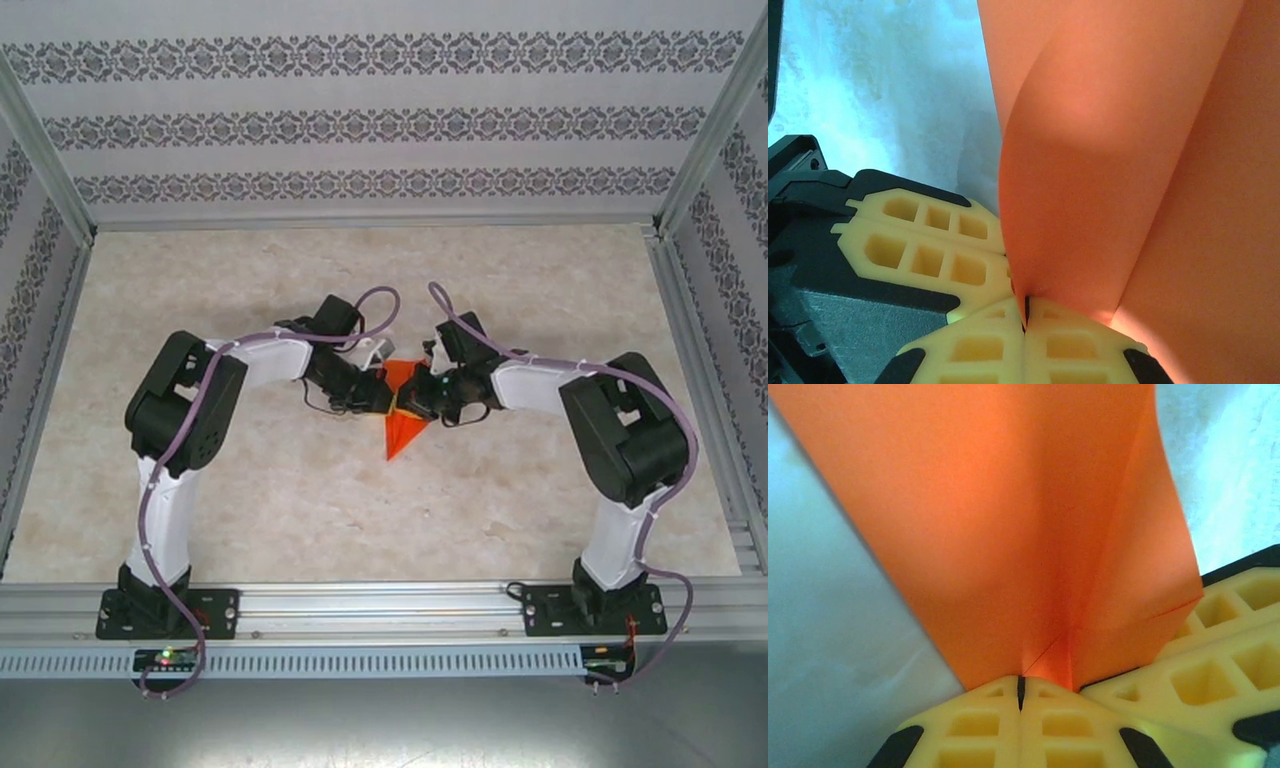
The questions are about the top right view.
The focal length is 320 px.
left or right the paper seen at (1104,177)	right
